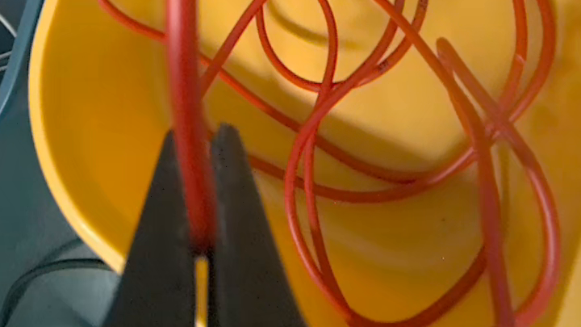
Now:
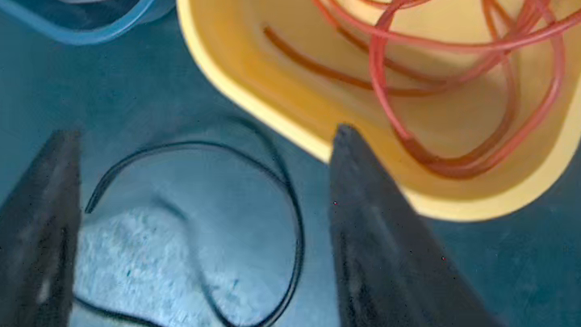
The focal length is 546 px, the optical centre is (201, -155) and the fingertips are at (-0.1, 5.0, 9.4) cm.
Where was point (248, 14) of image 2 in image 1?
[143, 98]
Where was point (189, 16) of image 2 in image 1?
[42, 129]
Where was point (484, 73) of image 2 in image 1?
[458, 173]
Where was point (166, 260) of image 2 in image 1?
out of view
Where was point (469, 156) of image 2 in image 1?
[433, 309]
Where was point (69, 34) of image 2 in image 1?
out of view
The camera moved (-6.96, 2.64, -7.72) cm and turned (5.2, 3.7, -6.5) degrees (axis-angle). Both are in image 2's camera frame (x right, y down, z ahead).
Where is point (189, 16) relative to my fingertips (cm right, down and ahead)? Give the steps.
In image 1: (42, 129)
Lens distortion: small
Corrected for the turn = (42, 129) rotated by (-5.2, -3.7, 6.5) degrees = (-44, 179)
Shift in x = -44 − 189 = -233 px
Pixels from centre = -44 − 201 = -245 px
Depth = (focal length × move right − pixels from centre × move ahead) ÷ shift = (546 × (-6.96) − (-245) × (-7.72)) ÷ (-233) = (-3800.16 − 1891.4) ÷ (-233) = -5691.56 ÷ (-233) = 24.4 cm
Right of the camera ≈ -0.5 cm
Down from the camera ≈ 7.2 cm
From the fingertips = (right, down, depth) − fingertips = (-0.5, 7.2, 24.4) − (-0.1, 5.0, 9.4) = (-0.4, 2.2, 15.0) cm
Is that point where the fingertips would close? no
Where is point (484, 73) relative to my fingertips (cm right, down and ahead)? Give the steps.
In image 1: (458, 173)
Lens distortion: small
Corrected for the turn = (458, 173) rotated by (-5.2, -3.7, 6.5) degrees = (388, 261)
Shift in y = 261 − 73 = 188 px
Pixels from centre = 261 − (-155) = 416 px
Depth = (focal length × move down − pixels from centre × move ahead) ÷ shift = (546 × 2.64 − 416 × (-7.72)) ÷ 188 = (1441.44 − (-3211.52)) ÷ 188 = 4652.96 ÷ 188 = 24.7 cm
Right of the camera ≈ 12.8 cm
Down from the camera ≈ 9.7 cm
From the fingertips = (right, down, depth) − fingertips = (12.8, 9.7, 24.7) − (-0.1, 5.0, 9.4) = (12.9, 4.7, 15.3) cm
Is that point where the fingertips would close? no
